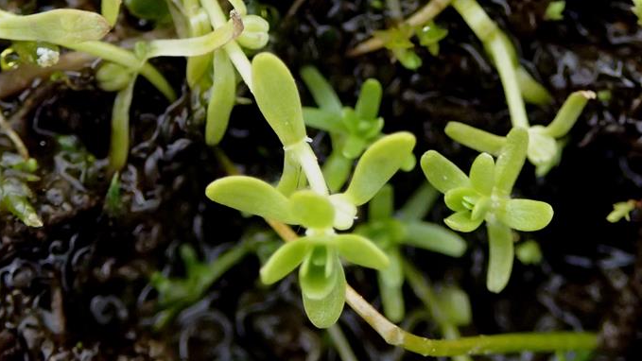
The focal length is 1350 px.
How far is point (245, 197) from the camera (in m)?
0.075
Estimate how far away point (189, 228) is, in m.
0.098
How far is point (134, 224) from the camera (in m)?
0.093
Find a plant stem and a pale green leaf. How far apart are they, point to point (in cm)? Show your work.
Plant stem: at (460, 343), depth ≈ 8.3 cm
Pale green leaf: at (51, 27), depth ≈ 8.4 cm
Offset in the image plane ≈ 3.2 cm
Depth offset = 8.4 - 8.3 = 0.1 cm
Straight-line distance = √(offset in the image plane² + depth offset²) = √(3.2² + 0.1²) = 3.2 cm
